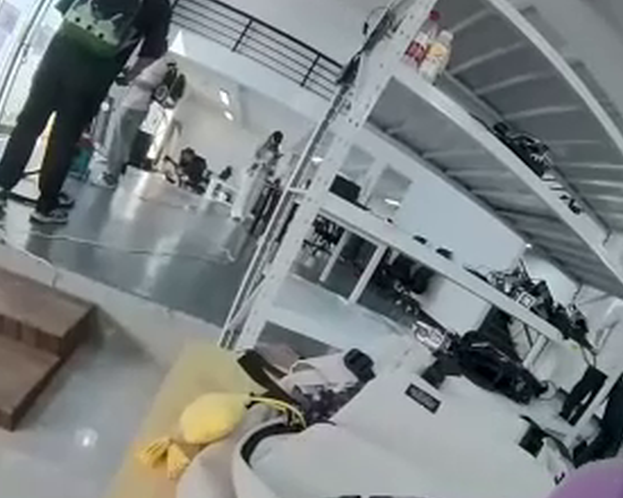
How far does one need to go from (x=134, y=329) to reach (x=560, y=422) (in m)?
2.408

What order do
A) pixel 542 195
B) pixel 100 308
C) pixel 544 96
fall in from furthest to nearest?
1. pixel 100 308
2. pixel 544 96
3. pixel 542 195

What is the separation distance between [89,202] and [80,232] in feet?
2.760

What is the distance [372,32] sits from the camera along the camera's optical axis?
4.617ft

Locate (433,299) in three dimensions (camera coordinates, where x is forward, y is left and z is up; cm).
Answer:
(470.6, -176.1, -69.8)

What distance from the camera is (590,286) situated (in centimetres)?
179.8

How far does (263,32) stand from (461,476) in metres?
7.347

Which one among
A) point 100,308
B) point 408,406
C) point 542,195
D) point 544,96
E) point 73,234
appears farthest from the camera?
point 73,234

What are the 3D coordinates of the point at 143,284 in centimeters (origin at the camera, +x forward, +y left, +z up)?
(170.9, 86.4, -15.3)

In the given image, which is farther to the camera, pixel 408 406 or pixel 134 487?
pixel 408 406

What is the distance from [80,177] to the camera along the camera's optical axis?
132.58 inches

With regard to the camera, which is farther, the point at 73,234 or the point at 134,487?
the point at 73,234

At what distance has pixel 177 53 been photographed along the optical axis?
5.990 m

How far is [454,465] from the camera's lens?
0.882ft

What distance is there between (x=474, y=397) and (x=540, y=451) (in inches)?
4.84

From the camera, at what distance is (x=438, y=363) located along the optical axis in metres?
0.458

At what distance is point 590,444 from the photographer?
1.649 meters

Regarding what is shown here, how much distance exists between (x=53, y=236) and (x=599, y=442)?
11.982 feet

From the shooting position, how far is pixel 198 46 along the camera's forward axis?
6.027 m

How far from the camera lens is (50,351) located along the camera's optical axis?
1.148m

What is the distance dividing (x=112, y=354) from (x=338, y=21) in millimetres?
6525

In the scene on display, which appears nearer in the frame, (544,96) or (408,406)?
(408,406)

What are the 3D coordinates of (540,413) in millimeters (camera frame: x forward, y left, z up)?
(1456, -1241, -848)
